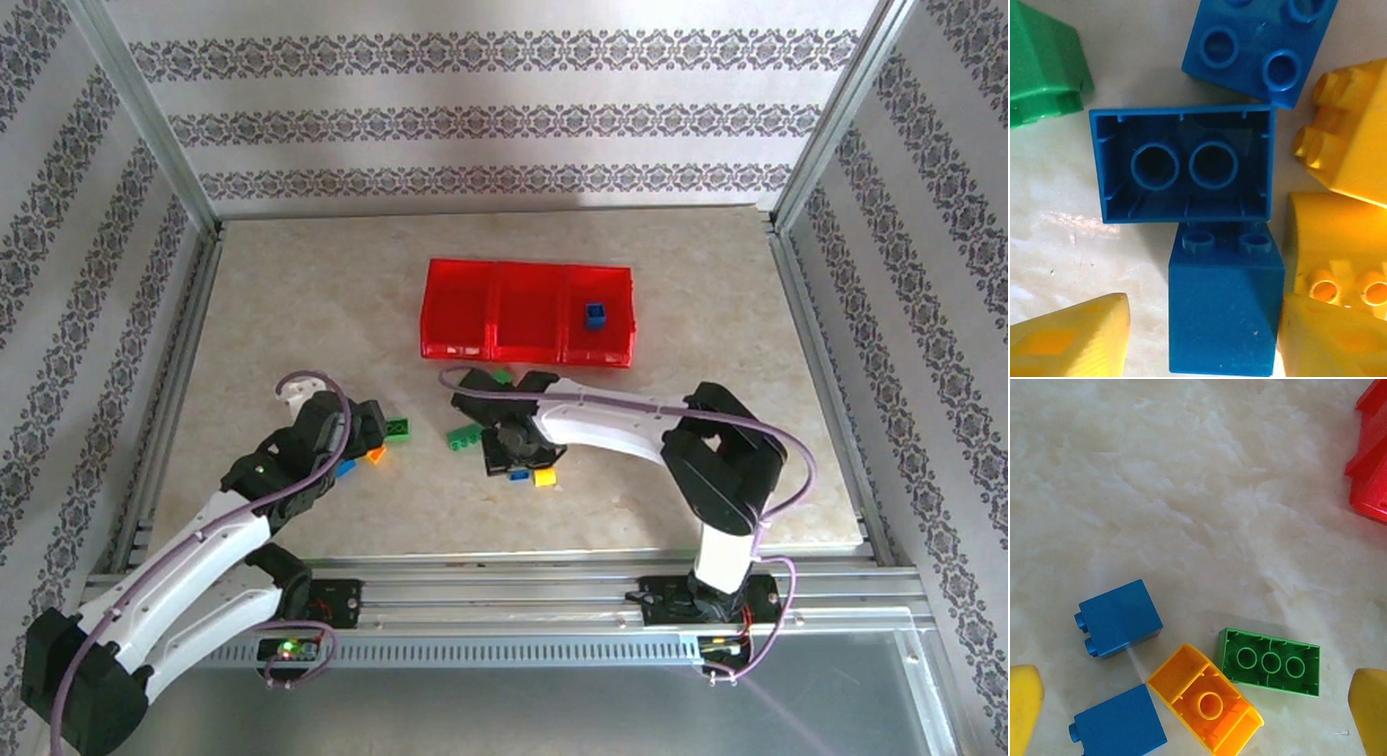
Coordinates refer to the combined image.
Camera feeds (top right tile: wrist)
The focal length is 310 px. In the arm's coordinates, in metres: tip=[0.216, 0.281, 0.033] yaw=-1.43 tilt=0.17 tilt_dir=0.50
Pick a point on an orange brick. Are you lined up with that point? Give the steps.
Orange brick: at (1339, 244)
Where the gripper would land: (1203, 308)
Offset right in the image ≈ 0.042 m
Offset up in the image ≈ 0.017 m
Image right, in the arm's axes = (cos(yaw), sin(yaw)) = (cos(-1.43), sin(-1.43)) = (0.140, -0.990)
Image up, in the arm's axes = (-sin(yaw), cos(yaw)) = (0.990, 0.140)
Move = offset right × image right + offset up × image up = 0.042 × (0.140, -0.990) + 0.017 × (0.990, 0.140) = (0.023, -0.039) m
New position = tip + move = (0.216, 0.281) + (0.023, -0.039) = (0.239, 0.242) m
Length of the move = √(0.023² + (-0.039)²) = 0.045 m
Lined up (within 0.02 m)? 0.045 ≥ 0.02, so no
